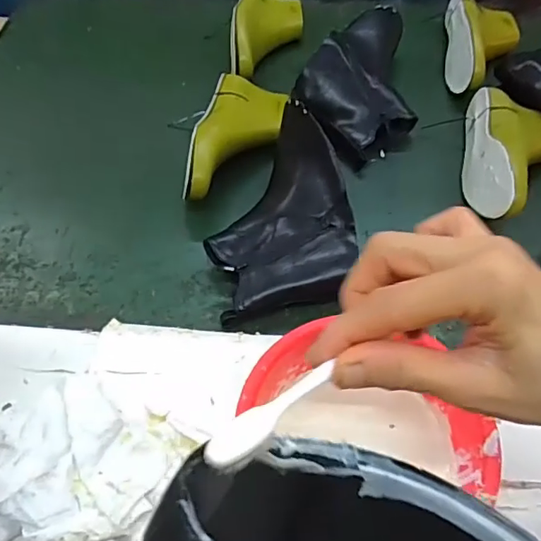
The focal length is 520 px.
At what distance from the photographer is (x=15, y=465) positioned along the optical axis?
1.431 ft

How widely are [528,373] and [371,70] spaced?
2.055ft

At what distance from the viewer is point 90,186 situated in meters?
0.684

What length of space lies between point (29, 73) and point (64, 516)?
28.05 inches

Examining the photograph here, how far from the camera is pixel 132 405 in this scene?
1.547ft

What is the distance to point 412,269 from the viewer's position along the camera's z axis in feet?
0.796

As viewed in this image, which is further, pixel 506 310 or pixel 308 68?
pixel 308 68

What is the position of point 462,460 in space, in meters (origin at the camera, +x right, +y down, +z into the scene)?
(0.151, 0.149, 0.409)

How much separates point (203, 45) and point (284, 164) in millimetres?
408

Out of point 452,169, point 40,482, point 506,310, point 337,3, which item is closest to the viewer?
point 506,310

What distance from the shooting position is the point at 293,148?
61.2cm

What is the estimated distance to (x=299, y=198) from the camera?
599mm

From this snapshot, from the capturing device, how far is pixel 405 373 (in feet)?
0.746

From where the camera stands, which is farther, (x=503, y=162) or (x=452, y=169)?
(x=452, y=169)

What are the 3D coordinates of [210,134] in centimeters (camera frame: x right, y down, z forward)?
(-7.3, -16.6, 63.5)

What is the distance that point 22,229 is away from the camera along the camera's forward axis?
64.6 cm

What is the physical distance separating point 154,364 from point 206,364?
1.99 inches

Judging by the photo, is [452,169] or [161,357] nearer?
[161,357]

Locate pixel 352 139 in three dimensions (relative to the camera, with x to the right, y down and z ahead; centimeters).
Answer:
(10.8, -17.4, 69.1)

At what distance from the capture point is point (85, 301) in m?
0.584

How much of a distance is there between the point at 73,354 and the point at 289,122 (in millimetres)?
352

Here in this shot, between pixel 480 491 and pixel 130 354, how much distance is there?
324 millimetres

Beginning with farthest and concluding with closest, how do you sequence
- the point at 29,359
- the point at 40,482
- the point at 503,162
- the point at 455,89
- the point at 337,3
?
the point at 337,3 → the point at 455,89 → the point at 503,162 → the point at 29,359 → the point at 40,482
